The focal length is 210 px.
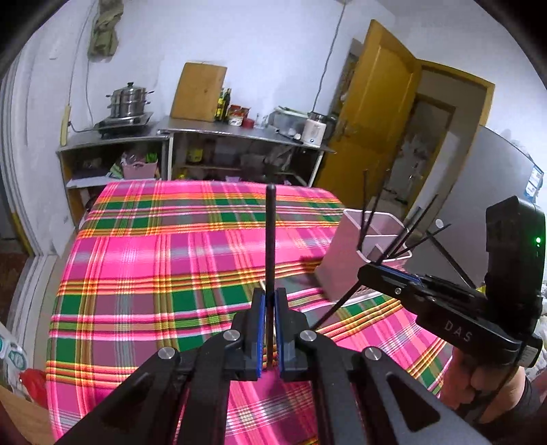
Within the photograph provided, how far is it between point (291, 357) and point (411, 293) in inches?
4.03

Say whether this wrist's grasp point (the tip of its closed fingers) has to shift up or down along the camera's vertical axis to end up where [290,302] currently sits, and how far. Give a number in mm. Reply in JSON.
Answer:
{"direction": "down", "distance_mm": 68}

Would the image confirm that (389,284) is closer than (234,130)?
Yes

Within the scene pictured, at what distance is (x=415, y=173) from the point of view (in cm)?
320.3

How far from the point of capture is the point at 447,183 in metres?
2.032

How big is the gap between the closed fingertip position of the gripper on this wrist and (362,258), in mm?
208

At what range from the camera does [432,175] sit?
7.322ft

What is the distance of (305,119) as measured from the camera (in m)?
1.340

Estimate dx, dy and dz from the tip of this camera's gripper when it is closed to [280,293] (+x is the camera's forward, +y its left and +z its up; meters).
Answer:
(-0.017, -0.006, 0.005)

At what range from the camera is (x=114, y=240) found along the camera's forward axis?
32.0cm

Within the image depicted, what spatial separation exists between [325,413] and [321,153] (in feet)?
5.058

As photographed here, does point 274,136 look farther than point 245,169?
No

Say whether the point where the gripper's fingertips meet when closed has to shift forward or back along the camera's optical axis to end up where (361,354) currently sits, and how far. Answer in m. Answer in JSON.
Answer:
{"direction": "back", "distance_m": 0.063}

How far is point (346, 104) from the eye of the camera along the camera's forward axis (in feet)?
4.109

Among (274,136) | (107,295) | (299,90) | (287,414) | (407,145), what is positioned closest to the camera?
(287,414)

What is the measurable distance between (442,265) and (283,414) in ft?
3.993

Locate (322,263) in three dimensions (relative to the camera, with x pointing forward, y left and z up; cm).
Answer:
(38.9, -9.8, -4.5)

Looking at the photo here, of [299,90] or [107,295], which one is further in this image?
[299,90]

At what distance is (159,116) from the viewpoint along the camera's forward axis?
3.893ft

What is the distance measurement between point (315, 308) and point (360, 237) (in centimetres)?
13.9

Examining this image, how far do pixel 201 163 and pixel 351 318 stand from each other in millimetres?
1474

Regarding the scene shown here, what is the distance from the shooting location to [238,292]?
323 millimetres

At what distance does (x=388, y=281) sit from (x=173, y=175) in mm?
1579

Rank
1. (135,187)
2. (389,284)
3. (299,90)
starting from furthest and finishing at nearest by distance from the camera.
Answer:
(299,90)
(135,187)
(389,284)

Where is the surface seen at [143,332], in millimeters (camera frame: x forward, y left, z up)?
(222, 170, -124)

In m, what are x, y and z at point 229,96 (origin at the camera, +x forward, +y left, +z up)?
(1.258, 0.303, 1.042)

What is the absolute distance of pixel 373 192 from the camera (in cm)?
204.0
